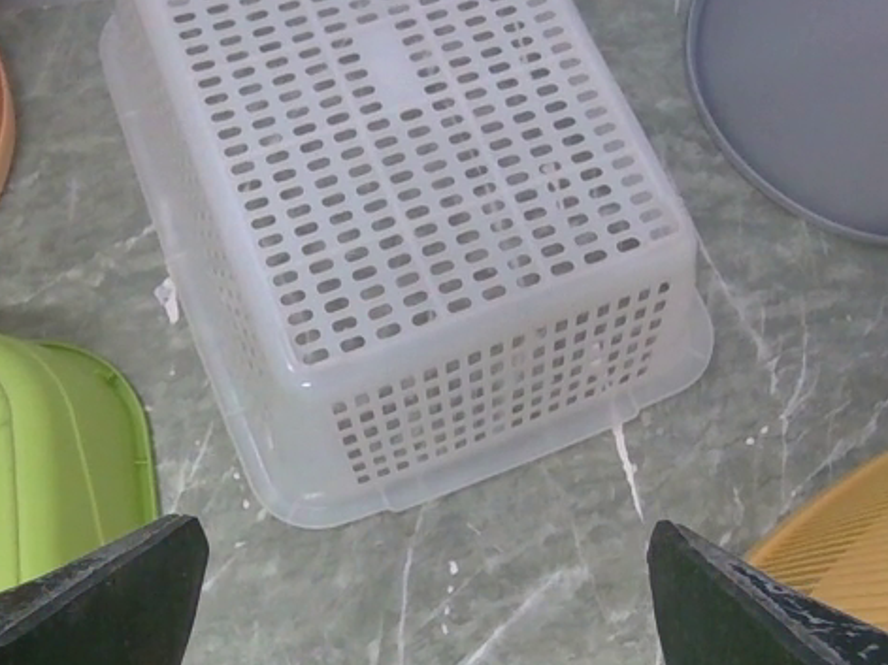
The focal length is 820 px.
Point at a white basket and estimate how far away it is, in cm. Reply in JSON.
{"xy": [421, 219], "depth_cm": 35.2}
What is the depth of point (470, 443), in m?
0.412
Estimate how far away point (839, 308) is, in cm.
46.1
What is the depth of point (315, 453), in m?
0.370
